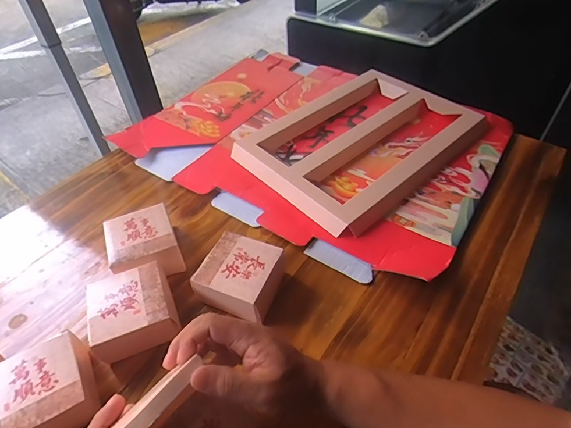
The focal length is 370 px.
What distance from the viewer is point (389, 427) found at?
31.8 cm

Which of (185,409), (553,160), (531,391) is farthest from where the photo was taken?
(531,391)

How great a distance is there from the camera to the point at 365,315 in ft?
1.50

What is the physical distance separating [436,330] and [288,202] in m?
0.28

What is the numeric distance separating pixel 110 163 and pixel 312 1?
1244 millimetres

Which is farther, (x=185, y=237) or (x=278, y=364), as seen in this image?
(x=185, y=237)

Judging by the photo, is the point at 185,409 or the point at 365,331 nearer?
the point at 185,409

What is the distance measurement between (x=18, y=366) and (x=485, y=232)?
60.4 cm

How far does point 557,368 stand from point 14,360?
4.468 feet

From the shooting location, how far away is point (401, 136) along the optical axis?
696mm

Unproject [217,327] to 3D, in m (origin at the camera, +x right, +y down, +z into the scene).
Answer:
(-0.059, 0.098, 0.318)

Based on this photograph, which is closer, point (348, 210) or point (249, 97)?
point (348, 210)

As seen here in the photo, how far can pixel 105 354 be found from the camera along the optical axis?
0.42 metres

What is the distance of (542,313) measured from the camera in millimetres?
1249

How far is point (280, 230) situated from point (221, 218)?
10.2cm

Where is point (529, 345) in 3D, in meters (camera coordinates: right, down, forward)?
(0.777, 0.419, 1.169)

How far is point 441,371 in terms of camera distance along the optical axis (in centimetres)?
41.3

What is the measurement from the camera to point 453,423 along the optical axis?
0.31m

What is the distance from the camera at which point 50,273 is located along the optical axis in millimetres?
517

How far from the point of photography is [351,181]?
2.033 feet

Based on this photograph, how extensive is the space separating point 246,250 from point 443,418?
0.27 metres

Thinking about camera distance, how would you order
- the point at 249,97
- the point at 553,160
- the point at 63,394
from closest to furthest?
the point at 63,394, the point at 553,160, the point at 249,97

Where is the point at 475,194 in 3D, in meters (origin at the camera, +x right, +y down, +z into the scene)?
(0.299, -0.031, 0.580)
